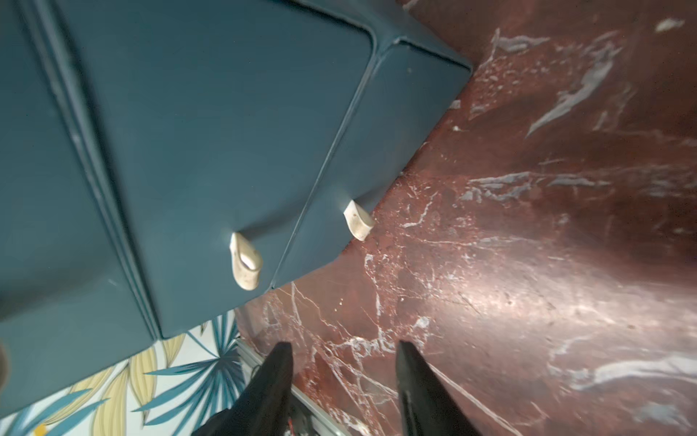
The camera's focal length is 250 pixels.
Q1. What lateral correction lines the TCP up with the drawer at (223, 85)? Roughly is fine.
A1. 3 centimetres to the left, roughly.

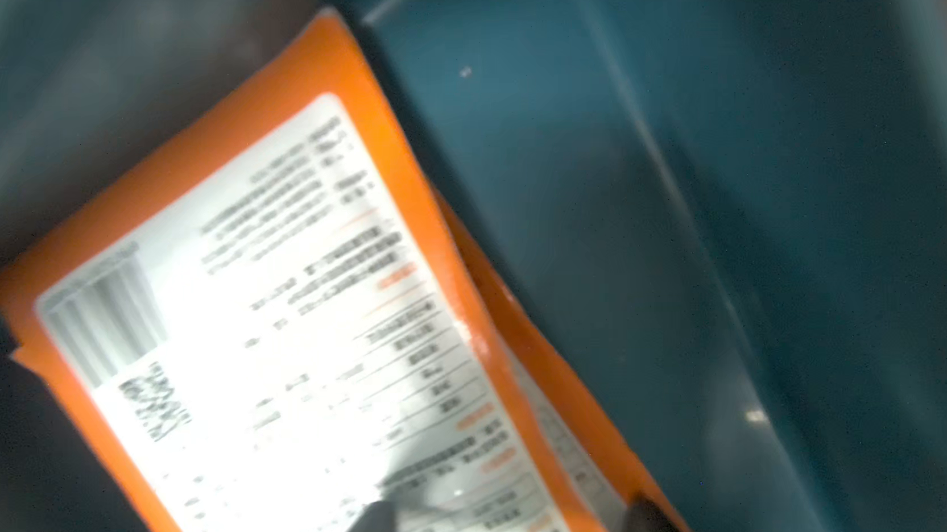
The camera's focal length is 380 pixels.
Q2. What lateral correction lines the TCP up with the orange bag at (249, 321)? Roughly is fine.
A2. 6 centimetres to the left, roughly.

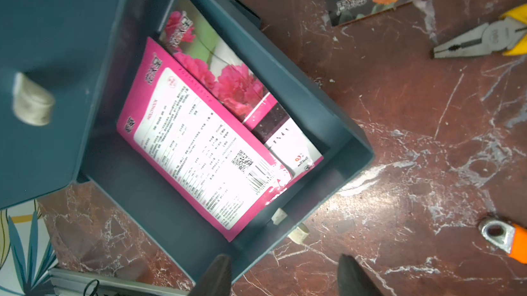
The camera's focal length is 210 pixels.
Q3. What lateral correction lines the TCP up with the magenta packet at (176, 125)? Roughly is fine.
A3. 10 centimetres to the left, roughly.

